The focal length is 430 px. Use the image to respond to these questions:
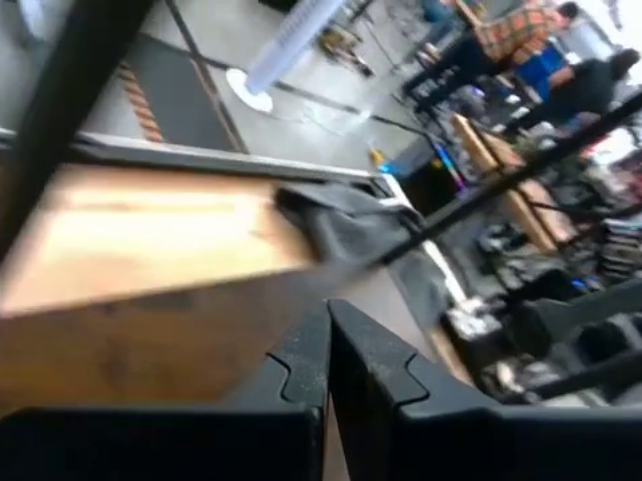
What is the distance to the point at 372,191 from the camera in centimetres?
79.1

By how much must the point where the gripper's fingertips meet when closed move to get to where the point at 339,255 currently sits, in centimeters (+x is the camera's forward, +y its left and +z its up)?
(48.5, -2.3, -0.1)

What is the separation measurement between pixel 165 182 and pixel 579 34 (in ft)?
13.335

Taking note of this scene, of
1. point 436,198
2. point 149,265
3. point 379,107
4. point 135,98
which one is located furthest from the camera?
point 379,107

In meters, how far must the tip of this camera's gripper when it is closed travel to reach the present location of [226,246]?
0.397

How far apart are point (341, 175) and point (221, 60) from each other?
201.4 cm

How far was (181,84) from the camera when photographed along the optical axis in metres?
2.030

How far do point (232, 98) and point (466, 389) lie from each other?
2422mm

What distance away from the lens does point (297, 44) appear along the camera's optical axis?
7.472 ft

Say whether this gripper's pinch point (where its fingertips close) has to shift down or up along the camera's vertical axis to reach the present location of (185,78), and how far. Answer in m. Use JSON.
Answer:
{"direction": "up", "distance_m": 0.823}

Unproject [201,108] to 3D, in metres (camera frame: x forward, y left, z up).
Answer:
(2.044, 0.577, 0.633)

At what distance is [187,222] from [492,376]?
576 mm

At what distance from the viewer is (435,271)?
0.803 m

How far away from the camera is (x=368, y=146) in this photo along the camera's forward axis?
10.817ft

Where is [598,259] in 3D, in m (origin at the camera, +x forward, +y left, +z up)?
(0.460, -0.279, -0.020)

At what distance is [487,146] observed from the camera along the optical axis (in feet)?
6.241

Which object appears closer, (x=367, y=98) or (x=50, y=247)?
(x=50, y=247)

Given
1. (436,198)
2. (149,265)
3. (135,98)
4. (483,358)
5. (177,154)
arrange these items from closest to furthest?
1. (149,265)
2. (177,154)
3. (483,358)
4. (135,98)
5. (436,198)

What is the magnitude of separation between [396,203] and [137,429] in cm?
73.1

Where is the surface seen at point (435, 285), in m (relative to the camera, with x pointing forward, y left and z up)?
(0.782, -0.199, -0.079)

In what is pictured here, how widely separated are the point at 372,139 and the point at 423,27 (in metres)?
1.461

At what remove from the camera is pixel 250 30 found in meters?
2.980

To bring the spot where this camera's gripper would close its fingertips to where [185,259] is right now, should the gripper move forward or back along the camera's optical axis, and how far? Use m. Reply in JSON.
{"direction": "forward", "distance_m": 0.326}

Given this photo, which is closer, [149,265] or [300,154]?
[149,265]

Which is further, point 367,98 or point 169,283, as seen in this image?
point 367,98

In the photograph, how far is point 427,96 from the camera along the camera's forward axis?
3905 mm

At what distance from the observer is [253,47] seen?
2860mm
